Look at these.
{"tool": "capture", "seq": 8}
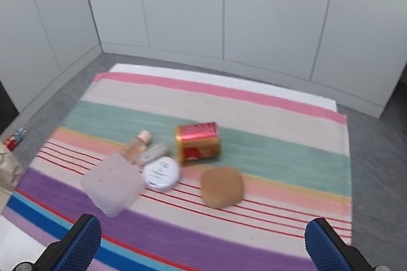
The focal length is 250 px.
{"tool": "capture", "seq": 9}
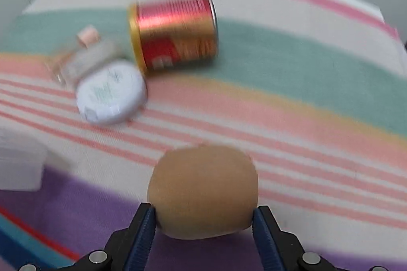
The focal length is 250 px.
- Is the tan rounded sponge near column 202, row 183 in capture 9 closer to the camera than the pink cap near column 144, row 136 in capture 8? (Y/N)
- Y
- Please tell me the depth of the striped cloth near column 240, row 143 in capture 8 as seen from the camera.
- about 41.0 centimeters
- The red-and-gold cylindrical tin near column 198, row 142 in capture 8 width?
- about 6.3 centimeters
